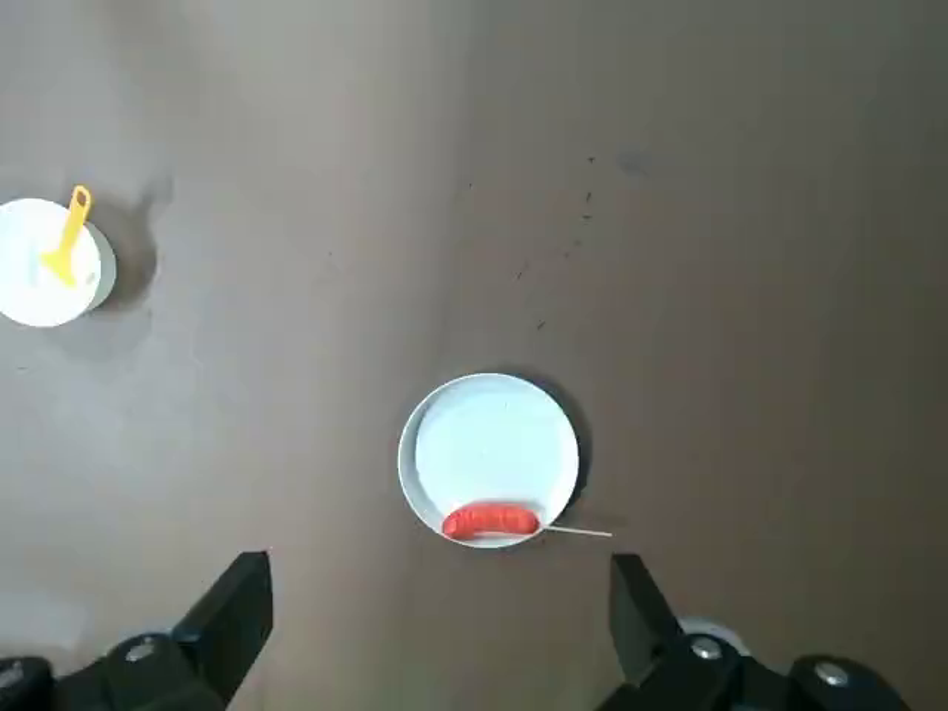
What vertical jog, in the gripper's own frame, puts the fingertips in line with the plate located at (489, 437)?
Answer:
7.9 cm down
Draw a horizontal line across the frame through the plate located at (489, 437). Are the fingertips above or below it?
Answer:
Below
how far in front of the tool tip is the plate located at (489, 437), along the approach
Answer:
43.4 cm
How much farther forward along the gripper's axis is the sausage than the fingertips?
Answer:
41.1 cm
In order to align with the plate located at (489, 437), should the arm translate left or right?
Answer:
Right
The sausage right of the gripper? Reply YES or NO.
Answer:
YES
